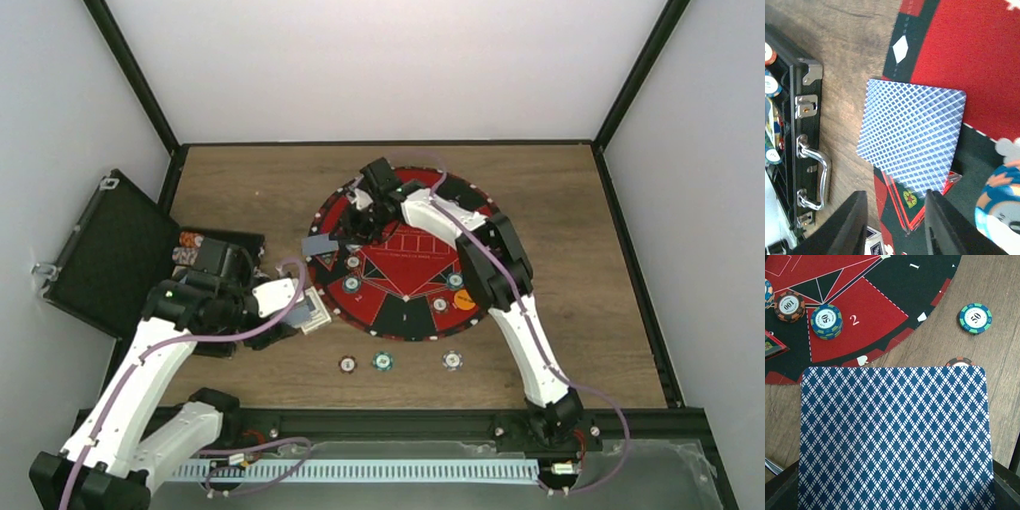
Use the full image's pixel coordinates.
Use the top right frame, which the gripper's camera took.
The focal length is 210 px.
far object the point at 940,29 vs the single card near 911,138:
single card near 911,138
measured depth of the point at 790,73 (cm):
20.3
the point at 782,125 depth (cm):
32.7
Euclidean the point at 790,73–the single card near 911,138 (cm):
14.8
camera distance the point at 848,65 minus the point at 874,120 (cm):
2.8
